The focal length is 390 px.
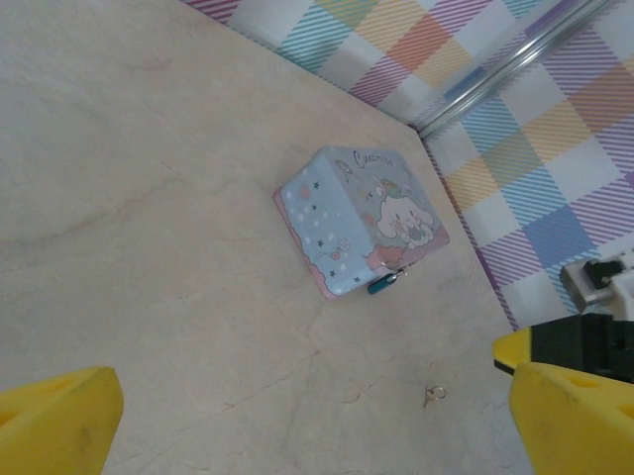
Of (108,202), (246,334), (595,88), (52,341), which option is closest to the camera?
(52,341)

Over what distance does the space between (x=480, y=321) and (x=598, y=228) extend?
28.0cm

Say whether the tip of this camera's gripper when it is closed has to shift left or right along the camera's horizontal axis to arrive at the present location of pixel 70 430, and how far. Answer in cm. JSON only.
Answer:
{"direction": "left", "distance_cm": 4.8}

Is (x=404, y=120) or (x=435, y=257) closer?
(x=435, y=257)

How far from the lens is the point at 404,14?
0.60 meters

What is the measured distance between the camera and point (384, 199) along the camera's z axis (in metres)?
0.39

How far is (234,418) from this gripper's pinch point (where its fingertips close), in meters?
0.19

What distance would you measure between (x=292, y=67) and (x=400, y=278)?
34.3 cm

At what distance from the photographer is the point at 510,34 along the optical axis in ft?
2.33

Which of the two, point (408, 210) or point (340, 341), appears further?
point (408, 210)

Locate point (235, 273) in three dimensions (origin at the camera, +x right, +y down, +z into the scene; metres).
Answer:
(-0.061, 0.028, 0.313)

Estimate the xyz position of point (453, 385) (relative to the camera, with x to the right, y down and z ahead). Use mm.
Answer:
(166, 171, 452)

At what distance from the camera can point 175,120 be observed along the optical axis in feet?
1.16

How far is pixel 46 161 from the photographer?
25.1 centimetres

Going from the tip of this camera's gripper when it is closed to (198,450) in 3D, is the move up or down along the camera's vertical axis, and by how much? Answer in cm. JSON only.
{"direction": "down", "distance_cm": 9.1}

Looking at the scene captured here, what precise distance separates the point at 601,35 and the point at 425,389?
2.294 feet

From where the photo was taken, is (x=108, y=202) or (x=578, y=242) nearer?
(x=108, y=202)

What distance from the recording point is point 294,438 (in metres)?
0.28

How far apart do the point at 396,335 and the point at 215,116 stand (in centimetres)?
30.0

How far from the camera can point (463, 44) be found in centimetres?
69.5

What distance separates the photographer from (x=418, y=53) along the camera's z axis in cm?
68.2

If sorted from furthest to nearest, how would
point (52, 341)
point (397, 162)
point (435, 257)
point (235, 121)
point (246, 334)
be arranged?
point (435, 257) > point (397, 162) > point (235, 121) > point (246, 334) > point (52, 341)

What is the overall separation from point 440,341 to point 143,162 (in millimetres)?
388

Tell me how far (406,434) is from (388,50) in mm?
583

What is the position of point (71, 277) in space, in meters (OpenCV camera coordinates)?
(-0.142, 0.023, 0.228)

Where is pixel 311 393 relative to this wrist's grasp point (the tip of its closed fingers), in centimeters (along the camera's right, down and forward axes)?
(-0.1, 8.7, 21.4)

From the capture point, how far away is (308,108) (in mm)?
543
